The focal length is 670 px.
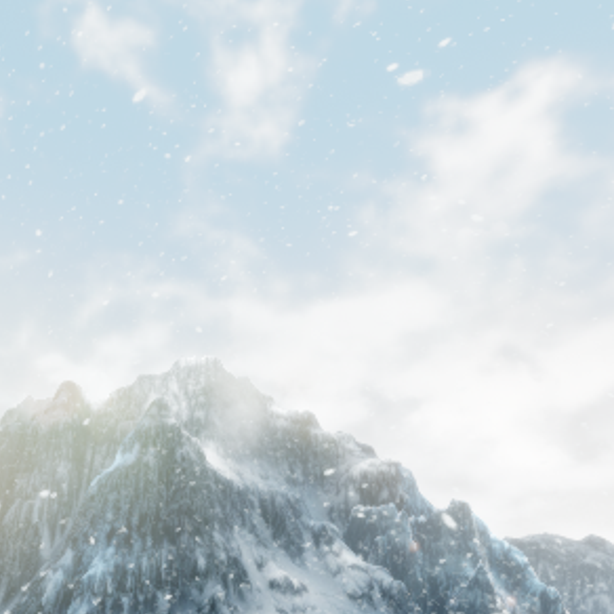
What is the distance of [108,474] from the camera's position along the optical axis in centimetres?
3441

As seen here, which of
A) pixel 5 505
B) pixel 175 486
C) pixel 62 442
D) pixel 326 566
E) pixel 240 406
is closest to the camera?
pixel 175 486

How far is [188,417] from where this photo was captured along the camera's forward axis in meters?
48.1

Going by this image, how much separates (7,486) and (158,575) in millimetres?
17842

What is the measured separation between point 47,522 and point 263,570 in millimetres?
15092

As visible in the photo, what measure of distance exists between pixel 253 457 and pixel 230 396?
226 inches

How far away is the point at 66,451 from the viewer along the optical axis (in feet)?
143

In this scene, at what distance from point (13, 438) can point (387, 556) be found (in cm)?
2700

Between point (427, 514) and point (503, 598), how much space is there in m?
7.22

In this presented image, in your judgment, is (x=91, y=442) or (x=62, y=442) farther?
(x=91, y=442)

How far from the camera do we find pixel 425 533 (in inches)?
1613

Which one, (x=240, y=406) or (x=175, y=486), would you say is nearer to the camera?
(x=175, y=486)

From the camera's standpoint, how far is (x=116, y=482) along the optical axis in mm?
33199

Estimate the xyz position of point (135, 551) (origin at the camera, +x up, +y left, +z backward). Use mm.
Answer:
(-12103, 8263, -30187)

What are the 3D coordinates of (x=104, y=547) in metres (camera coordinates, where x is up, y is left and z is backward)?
(-12.09, 9.93, -30.46)

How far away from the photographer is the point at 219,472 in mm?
42656

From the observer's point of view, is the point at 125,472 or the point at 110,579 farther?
the point at 125,472

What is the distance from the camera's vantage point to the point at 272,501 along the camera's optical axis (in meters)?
39.9

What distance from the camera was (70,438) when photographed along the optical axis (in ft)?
146

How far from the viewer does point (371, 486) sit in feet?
149

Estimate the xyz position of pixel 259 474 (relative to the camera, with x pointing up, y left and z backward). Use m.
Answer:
(-12.11, 3.47, -45.45)

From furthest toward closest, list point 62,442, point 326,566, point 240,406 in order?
1. point 240,406
2. point 62,442
3. point 326,566

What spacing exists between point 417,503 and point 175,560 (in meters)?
19.4
